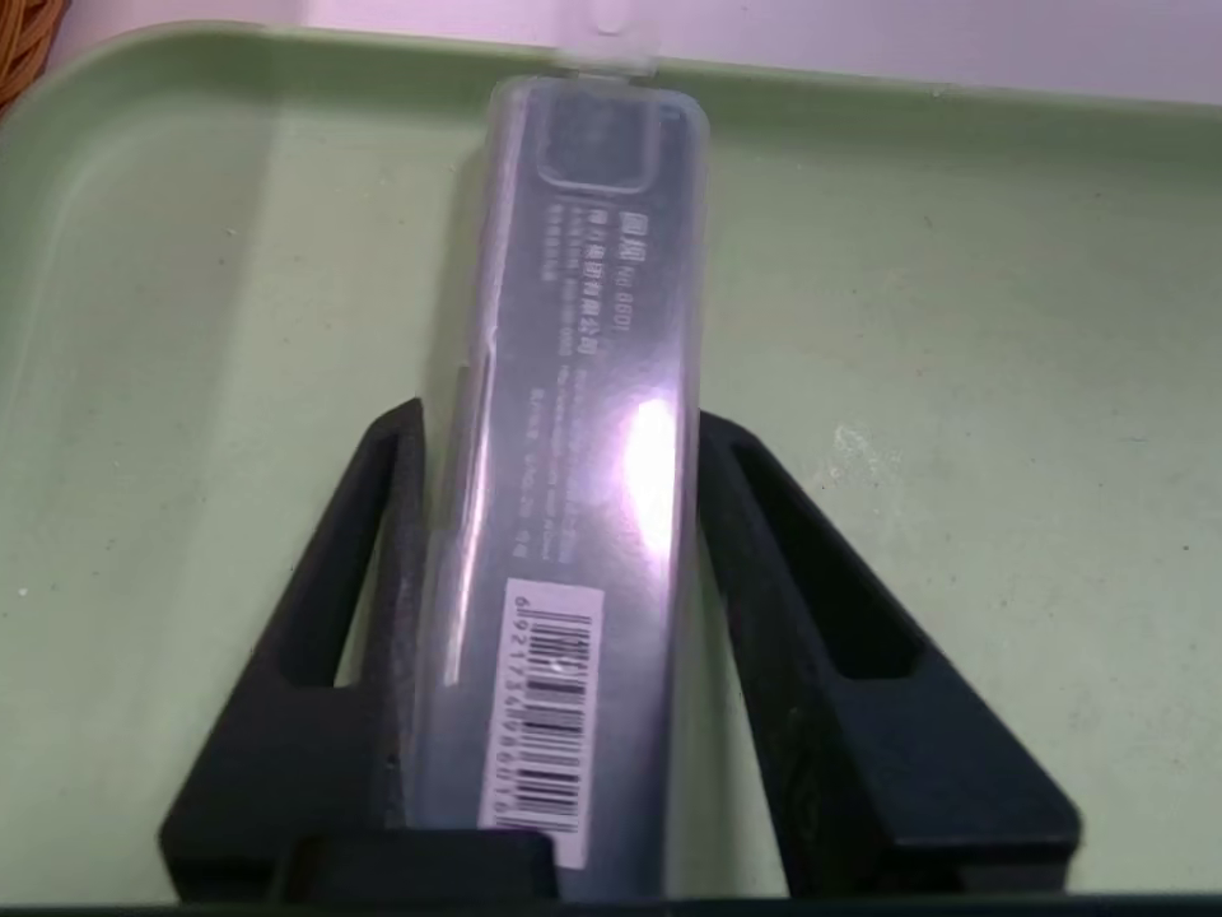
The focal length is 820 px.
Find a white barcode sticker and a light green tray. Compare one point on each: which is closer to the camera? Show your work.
White barcode sticker: pixel (544, 708), depth ≈ 10.9 cm
Light green tray: pixel (1008, 265), depth ≈ 14.2 cm
Depths: 10.9 < 14.2
Closer: white barcode sticker
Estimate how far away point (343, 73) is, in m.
0.14
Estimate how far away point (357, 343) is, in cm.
13.5
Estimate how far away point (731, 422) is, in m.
0.13
